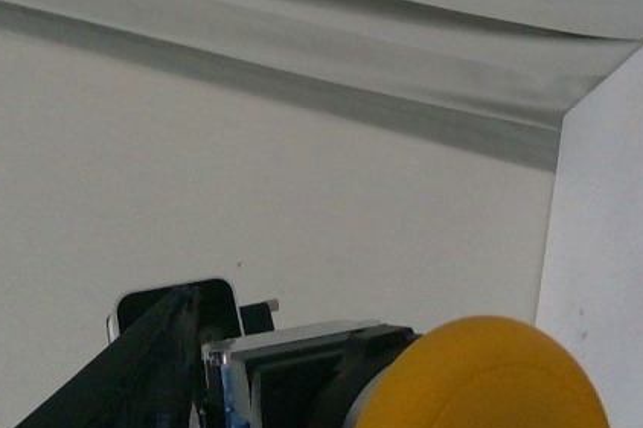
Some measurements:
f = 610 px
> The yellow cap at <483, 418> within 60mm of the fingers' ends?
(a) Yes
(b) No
(a) Yes
